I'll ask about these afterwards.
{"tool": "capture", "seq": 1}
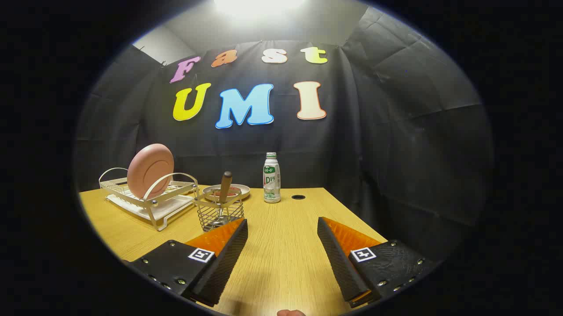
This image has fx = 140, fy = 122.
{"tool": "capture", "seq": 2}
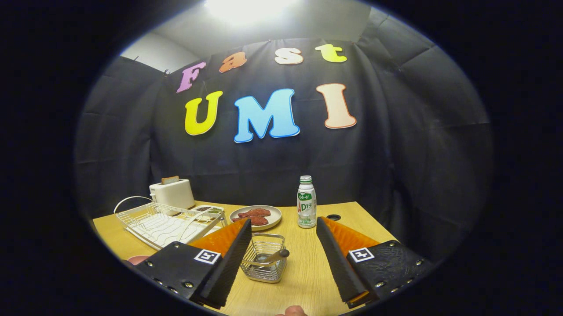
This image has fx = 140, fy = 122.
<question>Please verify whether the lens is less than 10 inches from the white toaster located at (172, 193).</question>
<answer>no</answer>
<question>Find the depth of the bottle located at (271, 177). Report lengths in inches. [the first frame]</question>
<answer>around 18.6 inches</answer>
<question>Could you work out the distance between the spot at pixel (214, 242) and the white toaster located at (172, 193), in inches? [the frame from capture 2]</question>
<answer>around 23.9 inches</answer>
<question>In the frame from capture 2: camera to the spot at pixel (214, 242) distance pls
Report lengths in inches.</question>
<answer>around 3.4 inches</answer>
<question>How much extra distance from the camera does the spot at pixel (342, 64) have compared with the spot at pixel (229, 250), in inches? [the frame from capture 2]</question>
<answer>around 21.0 inches</answer>
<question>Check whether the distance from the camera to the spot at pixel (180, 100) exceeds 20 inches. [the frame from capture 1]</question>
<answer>yes</answer>
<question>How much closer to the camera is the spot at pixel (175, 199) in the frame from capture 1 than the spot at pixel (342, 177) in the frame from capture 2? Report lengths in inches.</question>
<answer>9.4 inches</answer>
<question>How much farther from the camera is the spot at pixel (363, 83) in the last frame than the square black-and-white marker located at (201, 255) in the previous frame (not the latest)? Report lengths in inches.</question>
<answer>21.2 inches</answer>
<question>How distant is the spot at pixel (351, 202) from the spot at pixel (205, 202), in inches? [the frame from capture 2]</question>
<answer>around 30.6 inches</answer>
